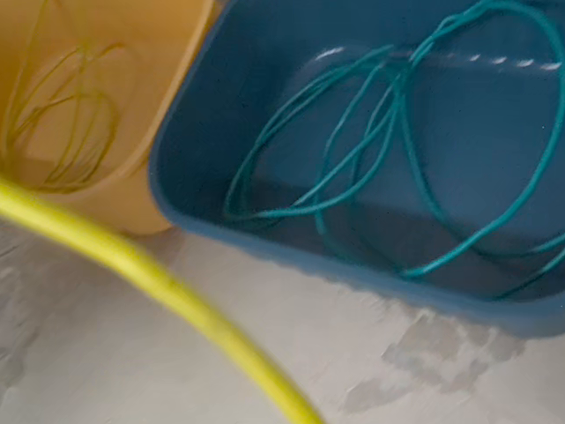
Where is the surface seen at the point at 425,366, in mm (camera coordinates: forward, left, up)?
(270, -68, -68)

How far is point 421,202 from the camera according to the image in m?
0.31

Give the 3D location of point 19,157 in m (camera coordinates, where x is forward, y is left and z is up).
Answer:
(0.508, 0.193, 0.037)

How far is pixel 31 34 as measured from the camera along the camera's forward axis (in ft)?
1.71

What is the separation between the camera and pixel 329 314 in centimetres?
30.9

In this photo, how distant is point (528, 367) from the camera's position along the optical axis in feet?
0.80

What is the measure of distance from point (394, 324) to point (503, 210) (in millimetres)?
76

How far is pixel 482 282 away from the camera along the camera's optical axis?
26.8cm

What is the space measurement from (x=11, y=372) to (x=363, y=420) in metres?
0.24

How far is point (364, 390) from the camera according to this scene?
28.0 cm

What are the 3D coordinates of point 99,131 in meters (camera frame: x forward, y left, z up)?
(0.475, 0.127, 0.053)

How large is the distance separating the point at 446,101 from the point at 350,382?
15.3cm

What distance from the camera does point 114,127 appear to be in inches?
18.30

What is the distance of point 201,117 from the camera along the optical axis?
0.35 meters

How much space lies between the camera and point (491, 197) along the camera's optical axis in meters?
0.29

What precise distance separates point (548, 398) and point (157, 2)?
1.147 feet

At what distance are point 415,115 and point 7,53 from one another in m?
0.35
